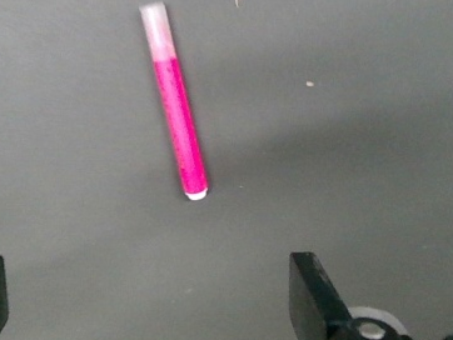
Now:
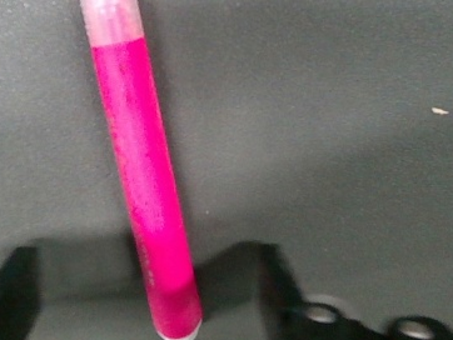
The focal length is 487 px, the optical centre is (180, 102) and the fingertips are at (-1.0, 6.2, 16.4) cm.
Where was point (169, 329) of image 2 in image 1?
[192, 186]
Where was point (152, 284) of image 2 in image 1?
[183, 171]
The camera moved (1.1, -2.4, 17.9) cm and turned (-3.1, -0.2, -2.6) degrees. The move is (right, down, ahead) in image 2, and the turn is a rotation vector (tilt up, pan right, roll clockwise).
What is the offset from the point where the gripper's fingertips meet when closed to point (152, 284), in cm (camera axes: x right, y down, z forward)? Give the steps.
In image 1: (183, 171)
Lens distortion: small
Without the rotation = (183, 171) rotated by (3.1, 0.2, 2.6) degrees = (182, 144)
Parallax in y = 144 − 284 = -140 px
Pixels from centre = 144 − 102 = 42 px
Depth = (focal length × move down − pixels from centre × move ahead) / parallax = (487 × (-2.4) − 42 × 17.9) / (-140) = (-1168.8 − 751.8) / (-140) = -1920.6 / (-140) = 13.7 cm
Right of the camera = (x − centre x) × depth / focal length = (152 − 180) × 13.7 / 487 = -0.8 cm
Down from the camera = (y − centre y) × depth / focal length = (284 − 102) × 13.7 / 487 = 5.1 cm
From the fingertips = (right, down, depth) − fingertips = (-0.8, 5.1, 13.7) − (-1.0, 6.2, 16.4) = (0.2, -1.1, -2.7) cm
Between the fingers? maybe
